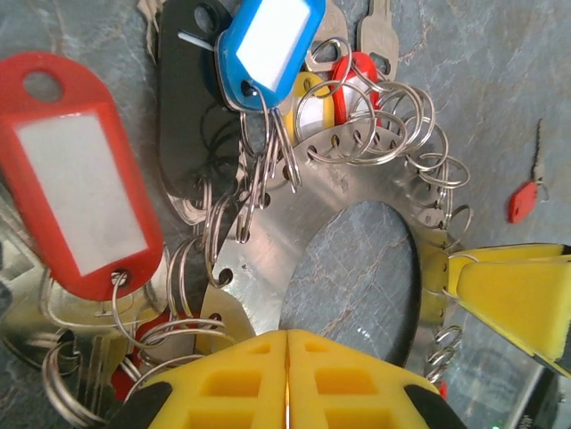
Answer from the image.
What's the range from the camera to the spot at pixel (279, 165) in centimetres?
around 10.0 cm
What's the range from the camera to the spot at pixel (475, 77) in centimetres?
around 18.5 cm
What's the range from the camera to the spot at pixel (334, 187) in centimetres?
around 11.9 cm
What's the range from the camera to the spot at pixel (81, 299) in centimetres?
around 7.4 cm
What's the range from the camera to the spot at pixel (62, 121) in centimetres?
around 6.3 cm
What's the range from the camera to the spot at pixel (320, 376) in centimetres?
around 7.1 cm
